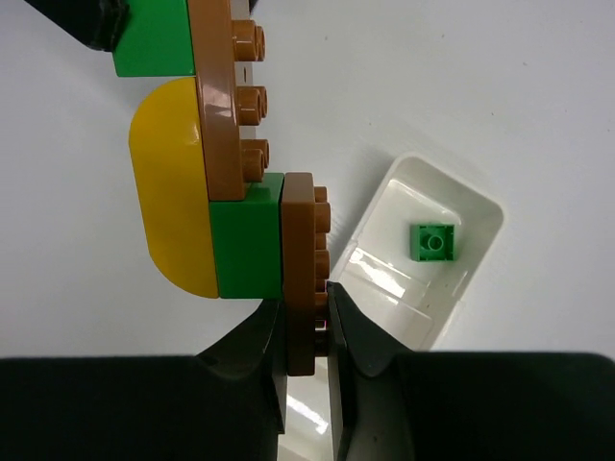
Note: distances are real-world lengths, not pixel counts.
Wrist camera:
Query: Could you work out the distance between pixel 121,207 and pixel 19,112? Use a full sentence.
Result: The vector from pixel 121,207 to pixel 19,112 has a length of 12.0 cm.
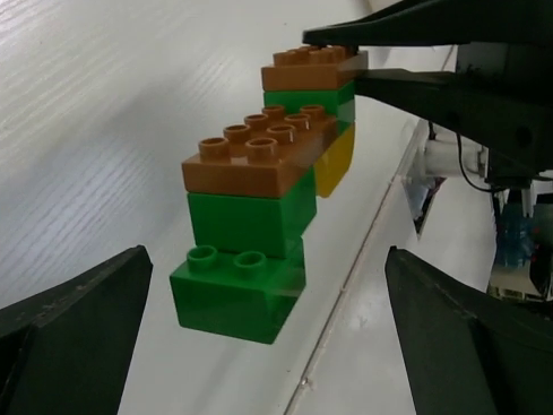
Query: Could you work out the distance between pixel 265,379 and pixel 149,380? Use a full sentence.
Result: The vector from pixel 265,379 to pixel 149,380 has a length of 12.0 cm.
